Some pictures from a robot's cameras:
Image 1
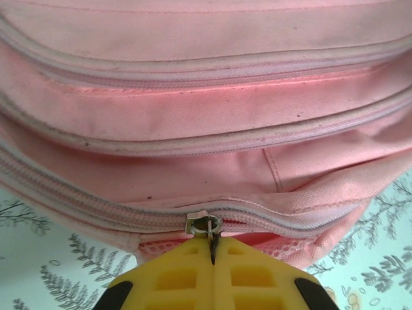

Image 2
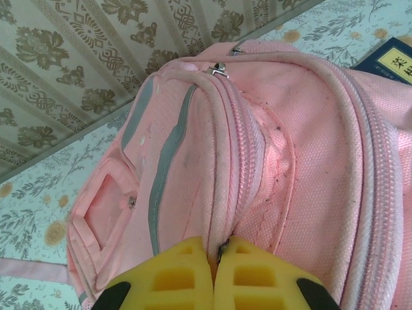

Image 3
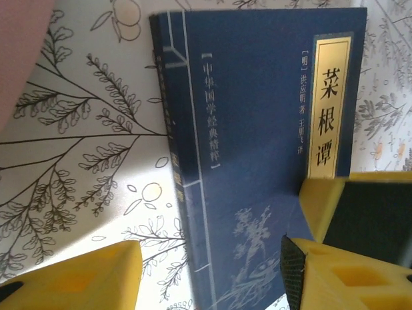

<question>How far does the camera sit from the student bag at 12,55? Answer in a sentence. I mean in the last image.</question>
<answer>Its depth is about 72 millimeters.</answer>
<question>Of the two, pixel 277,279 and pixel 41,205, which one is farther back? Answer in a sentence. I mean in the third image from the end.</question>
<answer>The farther one is pixel 41,205.</answer>
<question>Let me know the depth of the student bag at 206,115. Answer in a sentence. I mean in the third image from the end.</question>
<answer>Its depth is about 112 millimeters.</answer>
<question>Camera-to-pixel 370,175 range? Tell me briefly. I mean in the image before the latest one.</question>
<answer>Close to 95 millimeters.</answer>
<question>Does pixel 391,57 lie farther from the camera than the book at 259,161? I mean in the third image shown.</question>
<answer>Yes</answer>
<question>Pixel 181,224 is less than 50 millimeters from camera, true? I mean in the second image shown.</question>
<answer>No</answer>
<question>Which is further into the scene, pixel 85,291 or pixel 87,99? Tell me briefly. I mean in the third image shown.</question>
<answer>Pixel 87,99, I'd say.</answer>
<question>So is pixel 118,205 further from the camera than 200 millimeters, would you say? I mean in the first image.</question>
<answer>No</answer>
